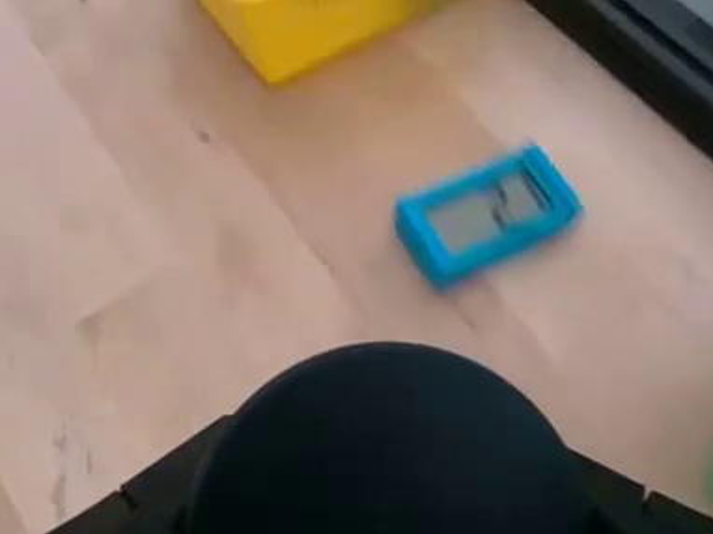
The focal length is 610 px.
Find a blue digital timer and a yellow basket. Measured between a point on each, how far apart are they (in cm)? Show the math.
Blue digital timer: at (504, 208), depth ≈ 22.9 cm
Yellow basket: at (288, 32), depth ≈ 24.4 cm
Gap in the image plane ≈ 11.0 cm
Depth gap = 24.4 - 22.9 = 1.5 cm
Total distance = sqrt(gap in the image plane^2 + depth gap^2) = sqrt(11.0^2 + 1.5^2) = 11.1 cm
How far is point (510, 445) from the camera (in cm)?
7.3
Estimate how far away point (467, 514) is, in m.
0.07
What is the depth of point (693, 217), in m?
0.24
